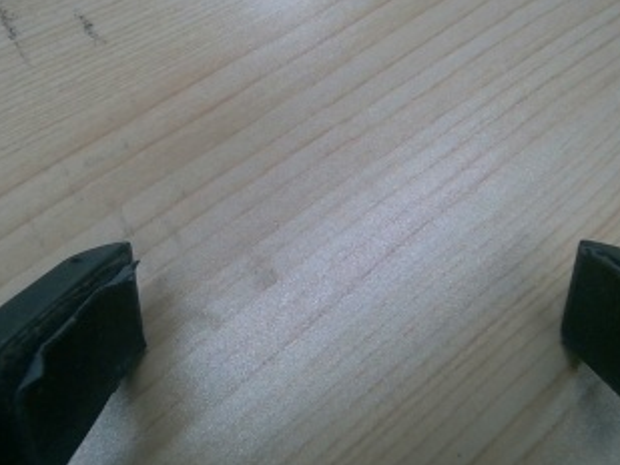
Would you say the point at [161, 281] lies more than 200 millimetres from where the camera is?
No

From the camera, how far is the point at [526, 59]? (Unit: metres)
0.131 metres

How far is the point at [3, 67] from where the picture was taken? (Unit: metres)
0.128 metres

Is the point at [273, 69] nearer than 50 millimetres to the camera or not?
No

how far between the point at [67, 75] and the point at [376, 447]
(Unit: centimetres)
13.0 centimetres

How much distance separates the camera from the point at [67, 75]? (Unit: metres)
0.127 metres

